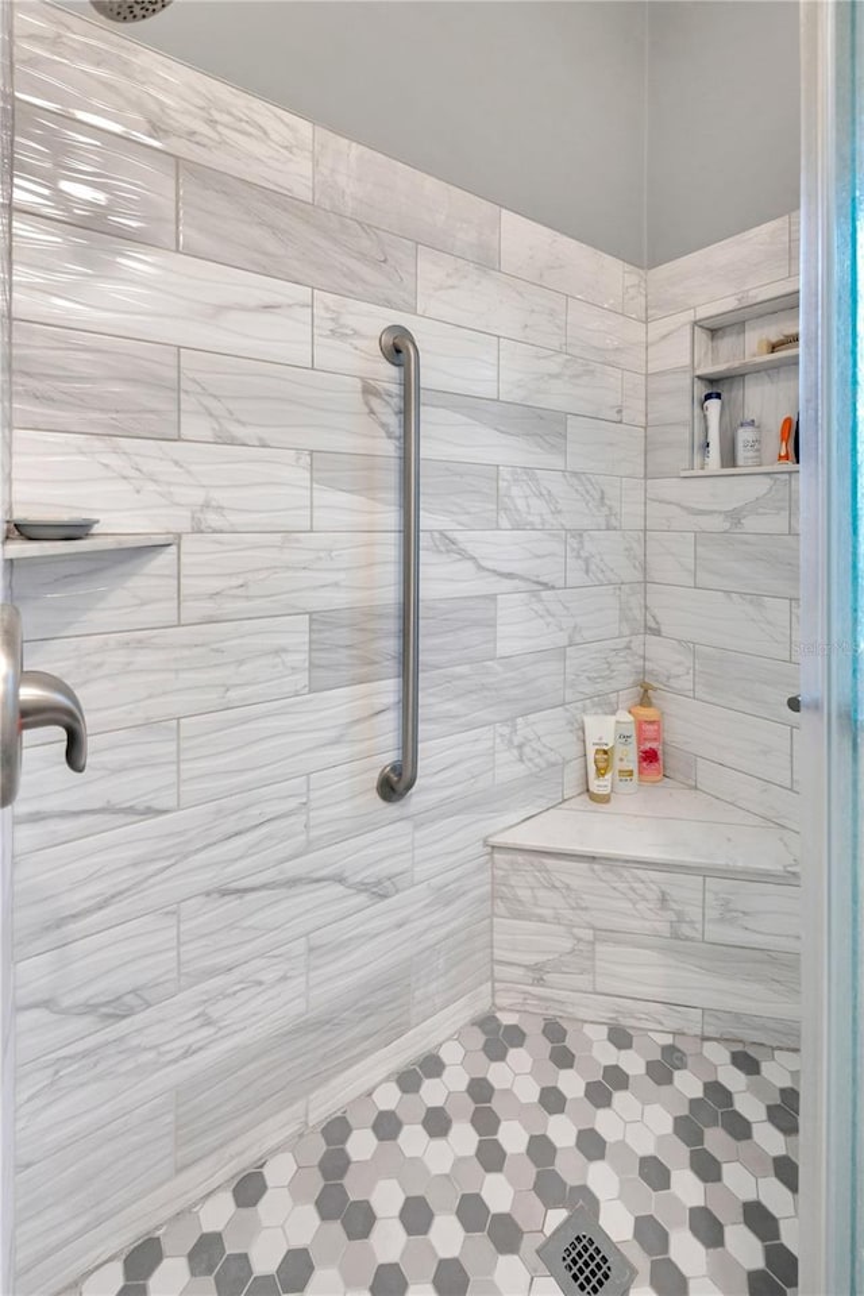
Query: Tell me the width of the marble shower bench near (x=651, y=917) in the real world.
Result: Probably around 0.71m.
Query: I'd like the distance from the camera to the marble shower bench near (x=651, y=917).
Result: Depth: 1.85m.
Query: Can you tell me whether the white lotion bottle near (x=712, y=431) or the stainless steel grab bar near (x=409, y=361) is closer to the camera?
Result: The stainless steel grab bar is the nearer one.
Query: how big is the stainless steel grab bar near (x=409, y=361) lengthwise
Result: 0.94m, roughly.
